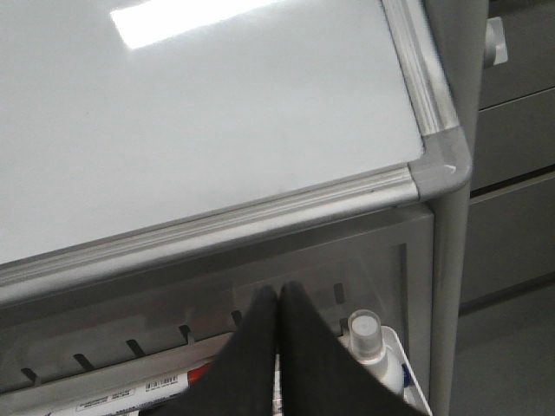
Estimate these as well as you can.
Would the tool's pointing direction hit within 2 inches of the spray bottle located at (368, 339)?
No.
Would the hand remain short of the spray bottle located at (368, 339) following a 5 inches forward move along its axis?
No.
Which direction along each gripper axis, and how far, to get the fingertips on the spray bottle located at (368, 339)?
Right by 2.0 inches, down by 3.5 inches, forward by 3.9 inches.
